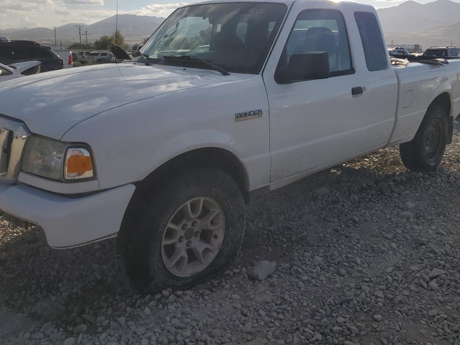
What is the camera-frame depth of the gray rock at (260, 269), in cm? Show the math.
Edge pixels: (251, 278), (273, 261)
Physical span parallel to the image plane ≈ 20.6 cm
Span in the image = √((273 − 251)² + (278 − 261)²) = 28 px
Focal length ≈ 430 px
Distance = focal length × physical span / span in the image = 430 × 20.6 / 28 = 316.4 cm
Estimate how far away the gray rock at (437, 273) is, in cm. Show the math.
Edge pixels: (428, 277), (444, 270)
Physical span parallel to the image plane ≈ 13.0 cm
Span in the image = √((444 − 428)² + (277 − 270)²) = 17 px
Distance = focal length × physical span / span in the image = 430 × 13.0 / 17 = 328.8 cm
